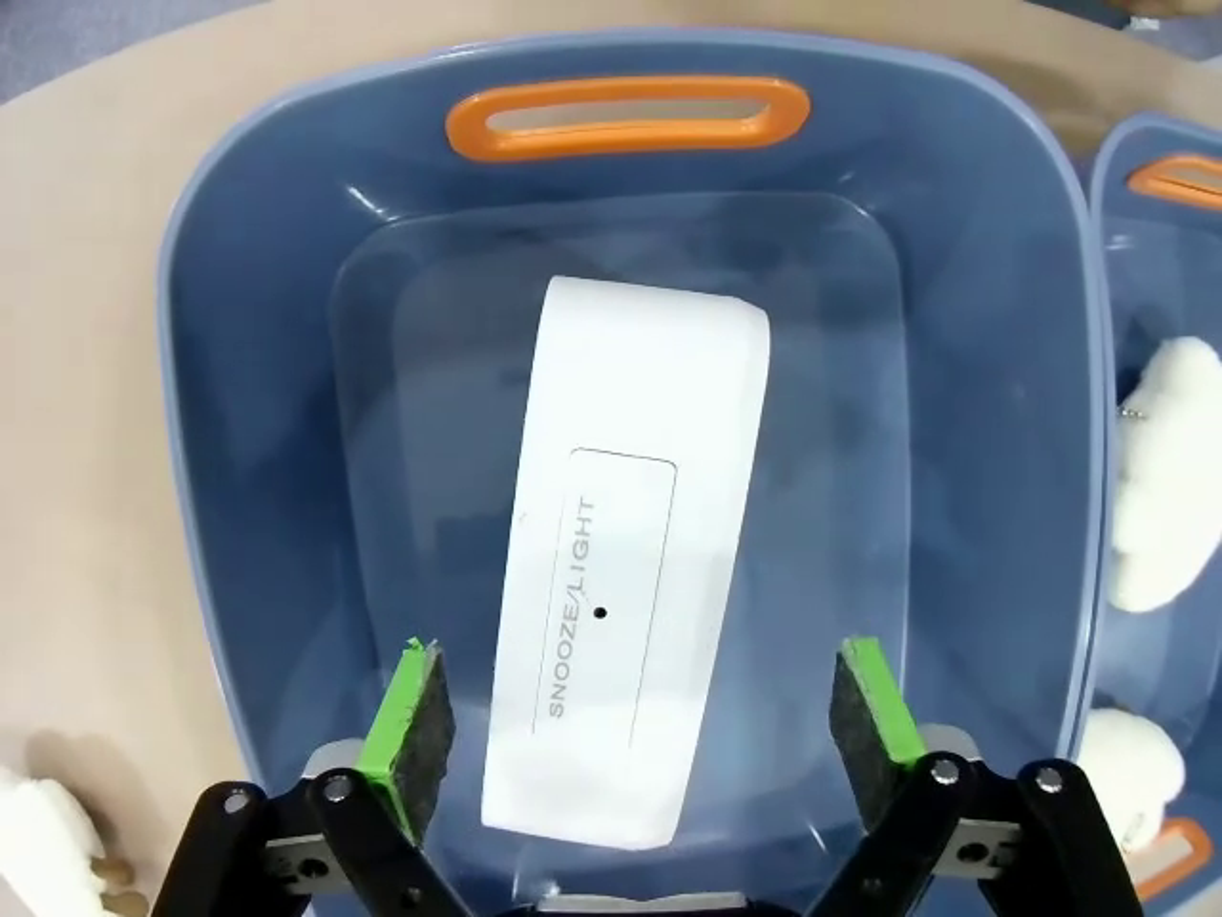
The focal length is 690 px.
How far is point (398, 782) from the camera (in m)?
0.100
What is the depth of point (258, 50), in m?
0.196
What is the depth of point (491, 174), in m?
0.176
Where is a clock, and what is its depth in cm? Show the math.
Pixel: (621, 574)
Endpoints: (509, 550), (730, 582)
Apparent span = √((730 - 509)² + (582 - 550)²) = 223 px
Actual span ≈ 4.7 cm
Depth = focal length × actual span / apparent span = 690 × 4.7 / 223 = 14.5 cm
